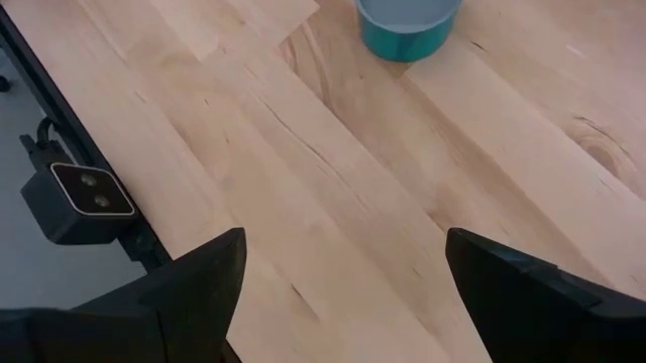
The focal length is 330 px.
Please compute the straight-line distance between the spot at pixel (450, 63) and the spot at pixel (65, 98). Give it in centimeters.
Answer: 29.6 cm.
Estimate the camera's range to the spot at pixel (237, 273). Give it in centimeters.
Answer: 9.6 cm.
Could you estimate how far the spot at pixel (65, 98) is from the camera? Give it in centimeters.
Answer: 26.3 cm.
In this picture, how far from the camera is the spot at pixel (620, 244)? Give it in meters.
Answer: 0.178 m.
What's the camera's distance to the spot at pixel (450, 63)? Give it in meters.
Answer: 0.211 m.
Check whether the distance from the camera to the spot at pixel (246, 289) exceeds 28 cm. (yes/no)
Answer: No.
